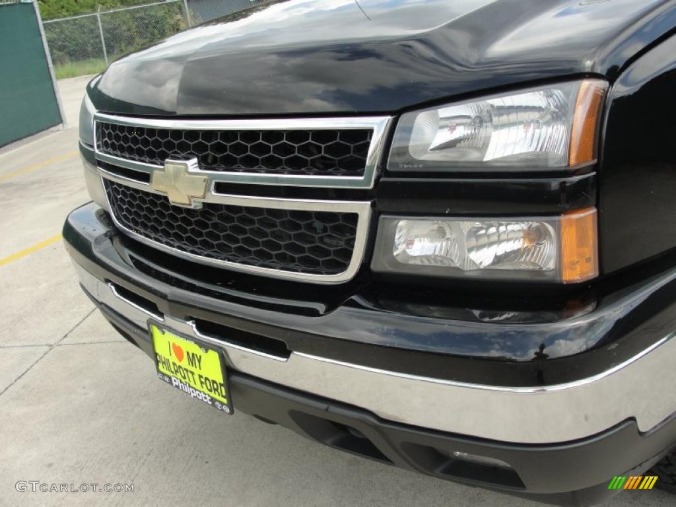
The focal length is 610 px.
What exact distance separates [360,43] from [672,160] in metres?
0.76

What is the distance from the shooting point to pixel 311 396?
1.55 meters

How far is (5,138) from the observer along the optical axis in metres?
9.31

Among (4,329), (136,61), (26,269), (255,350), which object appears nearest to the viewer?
(255,350)

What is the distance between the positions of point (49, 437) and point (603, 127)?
251cm

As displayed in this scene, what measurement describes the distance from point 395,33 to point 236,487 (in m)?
1.68

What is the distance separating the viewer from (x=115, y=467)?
96.0 inches

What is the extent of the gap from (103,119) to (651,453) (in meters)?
1.89

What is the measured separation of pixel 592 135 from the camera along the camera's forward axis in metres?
1.24

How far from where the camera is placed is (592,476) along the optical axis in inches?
53.7

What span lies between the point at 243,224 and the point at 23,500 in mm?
1522

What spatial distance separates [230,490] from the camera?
88.7 inches

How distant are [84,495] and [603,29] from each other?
2.29 m

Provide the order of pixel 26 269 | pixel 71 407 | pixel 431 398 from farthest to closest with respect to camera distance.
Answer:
pixel 26 269 → pixel 71 407 → pixel 431 398

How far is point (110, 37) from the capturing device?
18500 mm

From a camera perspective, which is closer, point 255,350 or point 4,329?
point 255,350

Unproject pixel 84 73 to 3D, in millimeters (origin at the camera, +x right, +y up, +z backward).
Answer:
(-7735, 5496, -18766)

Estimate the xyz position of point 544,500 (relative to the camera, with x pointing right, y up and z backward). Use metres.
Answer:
(0.51, -0.61, -1.51)

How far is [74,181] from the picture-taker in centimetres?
686

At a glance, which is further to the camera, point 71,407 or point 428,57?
point 71,407

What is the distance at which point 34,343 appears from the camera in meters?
3.46

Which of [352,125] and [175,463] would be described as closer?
[352,125]

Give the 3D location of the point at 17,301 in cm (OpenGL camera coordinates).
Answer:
(-210, -31, -403)
